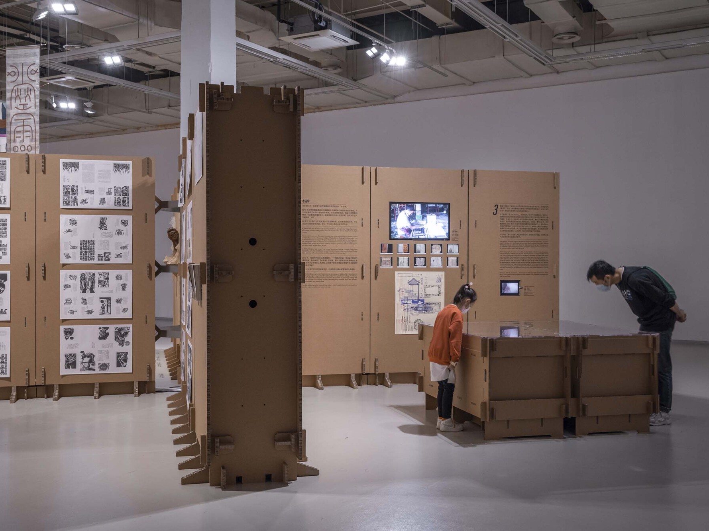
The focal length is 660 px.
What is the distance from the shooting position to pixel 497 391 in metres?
5.58

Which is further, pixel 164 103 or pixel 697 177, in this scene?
pixel 164 103

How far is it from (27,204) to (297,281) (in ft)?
15.0

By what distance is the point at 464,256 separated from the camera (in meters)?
8.59

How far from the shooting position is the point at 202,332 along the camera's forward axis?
473 cm

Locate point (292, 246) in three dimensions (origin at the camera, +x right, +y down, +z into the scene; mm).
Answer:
(-436, -136, 4639)

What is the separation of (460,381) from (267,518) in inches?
105

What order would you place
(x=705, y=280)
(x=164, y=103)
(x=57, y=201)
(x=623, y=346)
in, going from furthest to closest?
(x=164, y=103) → (x=705, y=280) → (x=57, y=201) → (x=623, y=346)

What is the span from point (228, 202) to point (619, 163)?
9.37m

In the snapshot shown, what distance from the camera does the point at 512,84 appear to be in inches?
491

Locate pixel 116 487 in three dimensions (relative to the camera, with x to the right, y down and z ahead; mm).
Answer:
(-1604, 1503, 4447)

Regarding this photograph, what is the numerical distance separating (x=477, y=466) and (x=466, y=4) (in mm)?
6133

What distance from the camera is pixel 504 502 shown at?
417 centimetres

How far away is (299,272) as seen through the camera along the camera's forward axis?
15.1 feet

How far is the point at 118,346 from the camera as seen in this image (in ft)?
25.4

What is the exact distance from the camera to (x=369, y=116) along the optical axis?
13.8 meters

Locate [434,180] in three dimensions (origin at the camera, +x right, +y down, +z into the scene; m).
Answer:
(1.03, -1.09, 8.47)

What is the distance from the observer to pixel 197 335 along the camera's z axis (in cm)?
504

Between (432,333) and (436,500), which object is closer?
(436,500)

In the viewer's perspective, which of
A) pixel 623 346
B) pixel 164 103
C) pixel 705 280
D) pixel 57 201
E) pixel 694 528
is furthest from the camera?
pixel 164 103

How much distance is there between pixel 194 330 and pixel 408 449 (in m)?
1.99

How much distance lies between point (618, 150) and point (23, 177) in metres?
9.64
